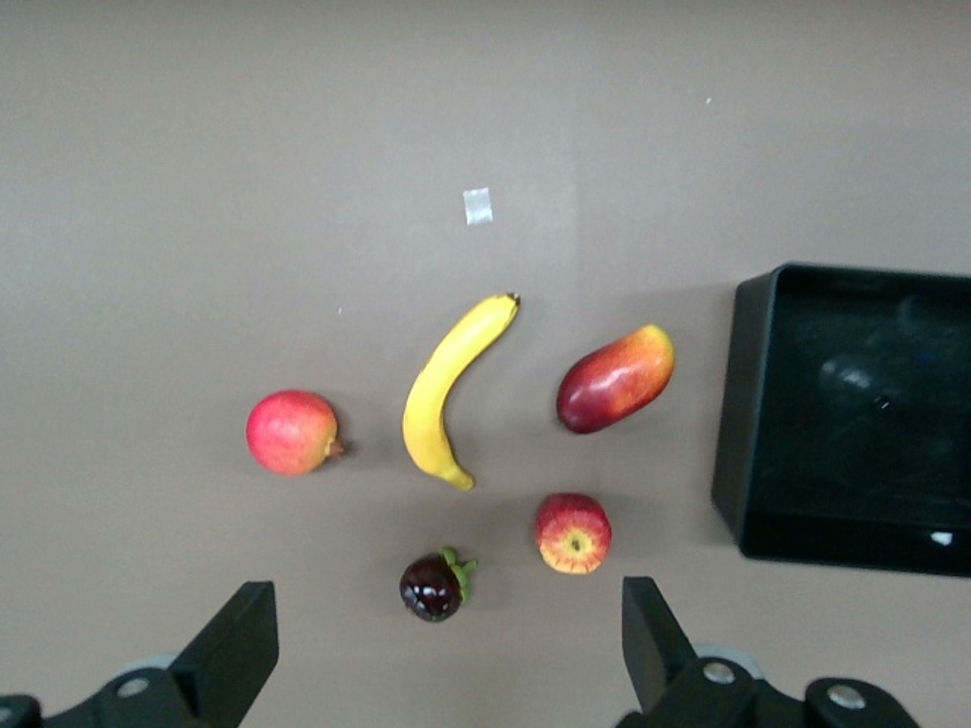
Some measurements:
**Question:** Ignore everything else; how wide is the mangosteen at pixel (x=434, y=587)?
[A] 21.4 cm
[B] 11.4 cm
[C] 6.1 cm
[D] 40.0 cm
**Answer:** C

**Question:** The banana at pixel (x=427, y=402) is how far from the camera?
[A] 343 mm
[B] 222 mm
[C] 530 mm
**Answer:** C

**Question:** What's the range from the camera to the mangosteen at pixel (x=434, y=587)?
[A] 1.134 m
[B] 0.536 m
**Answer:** B

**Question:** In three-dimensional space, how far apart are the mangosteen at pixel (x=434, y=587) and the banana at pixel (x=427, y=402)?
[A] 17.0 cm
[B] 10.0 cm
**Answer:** A

